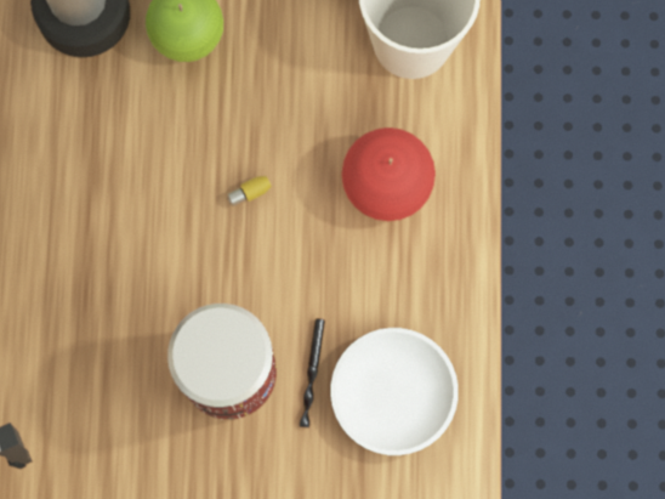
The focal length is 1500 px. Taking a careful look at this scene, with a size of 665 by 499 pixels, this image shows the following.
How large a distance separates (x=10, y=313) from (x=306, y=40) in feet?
1.060

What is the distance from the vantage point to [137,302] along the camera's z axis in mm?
1184

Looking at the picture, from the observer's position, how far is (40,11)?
1.195 meters

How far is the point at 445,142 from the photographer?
1211 mm

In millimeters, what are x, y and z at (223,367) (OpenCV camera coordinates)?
(-77, 83, 1063)

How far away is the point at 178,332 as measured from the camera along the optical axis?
1.068 metres

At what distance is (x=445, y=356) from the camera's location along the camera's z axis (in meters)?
1.154

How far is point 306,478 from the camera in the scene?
115.6 centimetres

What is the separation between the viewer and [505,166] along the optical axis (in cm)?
190.9

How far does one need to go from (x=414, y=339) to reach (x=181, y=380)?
0.198 metres

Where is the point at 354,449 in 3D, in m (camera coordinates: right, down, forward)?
(0.017, 0.155, 1.161)

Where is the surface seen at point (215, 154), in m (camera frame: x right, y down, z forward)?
(-0.094, -0.076, 1.208)

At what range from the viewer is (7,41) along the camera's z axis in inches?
48.30

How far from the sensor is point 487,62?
4.018 feet

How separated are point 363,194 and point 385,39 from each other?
0.119 m
